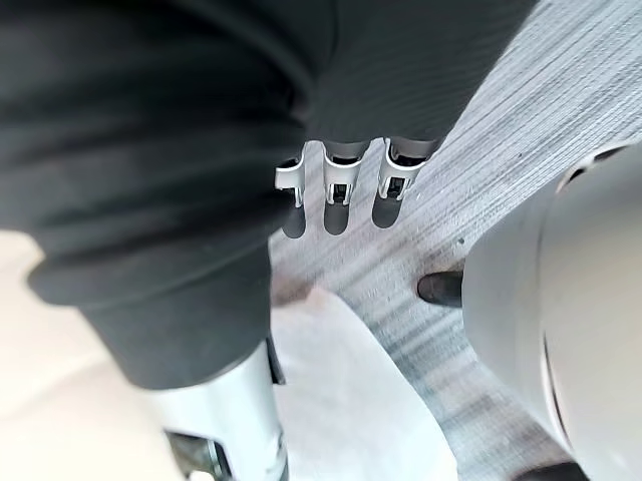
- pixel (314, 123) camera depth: 3 in
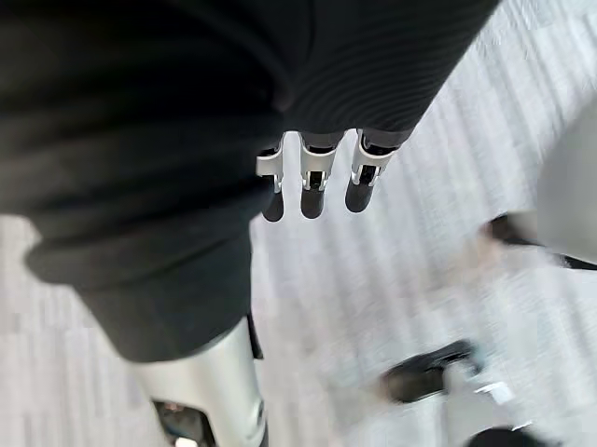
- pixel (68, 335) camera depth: 32 in
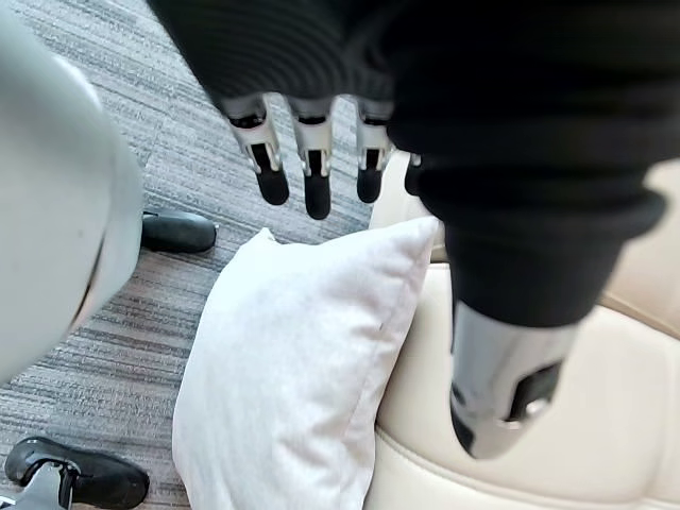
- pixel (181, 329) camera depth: 21 in
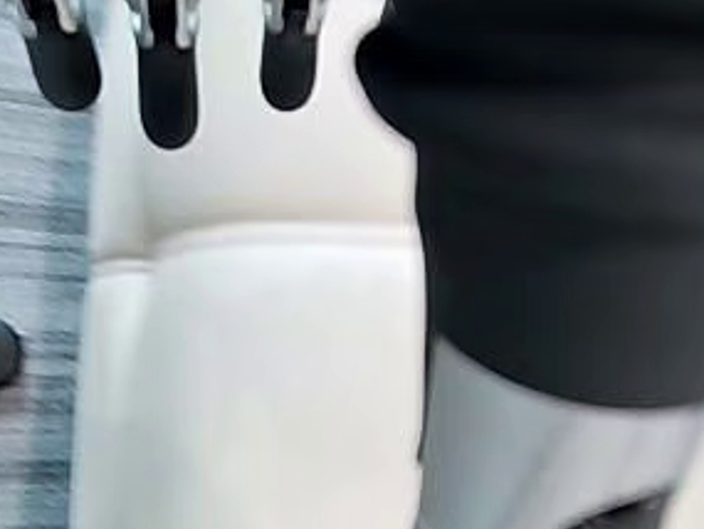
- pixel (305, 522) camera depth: 11 in
